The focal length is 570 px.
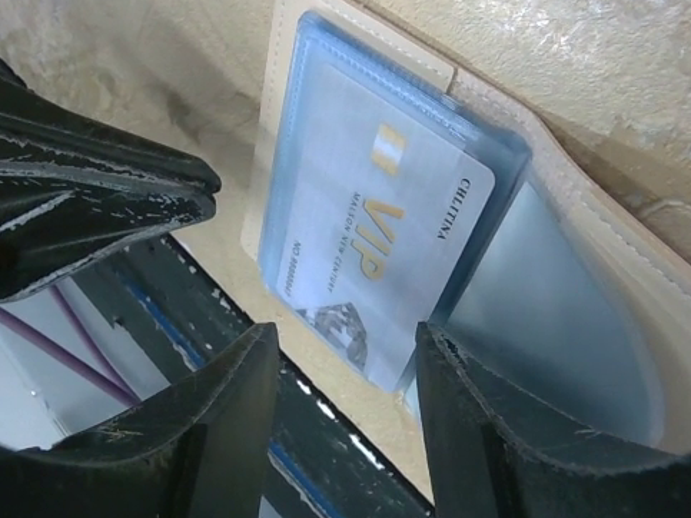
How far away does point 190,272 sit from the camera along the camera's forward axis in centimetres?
26.7

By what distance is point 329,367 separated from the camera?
0.719 ft

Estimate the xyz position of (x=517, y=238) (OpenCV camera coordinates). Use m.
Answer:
(0.039, -0.005, 0.128)

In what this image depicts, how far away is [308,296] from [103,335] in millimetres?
275

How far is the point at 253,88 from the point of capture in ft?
0.595

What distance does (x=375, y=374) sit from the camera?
175mm

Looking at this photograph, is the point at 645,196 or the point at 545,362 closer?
the point at 645,196

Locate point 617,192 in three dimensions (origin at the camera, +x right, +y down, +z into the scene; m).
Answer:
(0.055, -0.013, 0.113)

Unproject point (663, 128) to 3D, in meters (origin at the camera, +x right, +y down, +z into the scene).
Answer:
(0.059, -0.024, 0.103)

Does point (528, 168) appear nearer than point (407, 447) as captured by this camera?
Yes

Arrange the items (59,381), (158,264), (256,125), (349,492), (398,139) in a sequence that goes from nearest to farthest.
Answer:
(398,139) → (256,125) → (349,492) → (158,264) → (59,381)

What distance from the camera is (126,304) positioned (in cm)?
33.7

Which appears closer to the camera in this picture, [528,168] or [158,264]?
[528,168]

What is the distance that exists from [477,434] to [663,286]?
2.46 inches

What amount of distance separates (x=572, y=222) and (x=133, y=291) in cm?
26.5

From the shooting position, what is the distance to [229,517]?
0.302ft

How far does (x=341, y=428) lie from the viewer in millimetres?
227

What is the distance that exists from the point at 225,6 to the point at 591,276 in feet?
0.437

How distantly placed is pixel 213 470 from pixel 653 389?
0.323ft

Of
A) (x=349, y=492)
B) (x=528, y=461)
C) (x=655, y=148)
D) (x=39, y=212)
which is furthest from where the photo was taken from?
(x=349, y=492)

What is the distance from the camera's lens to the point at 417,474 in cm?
20.7

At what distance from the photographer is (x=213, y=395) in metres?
0.092

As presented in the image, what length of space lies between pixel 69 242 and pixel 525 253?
130mm
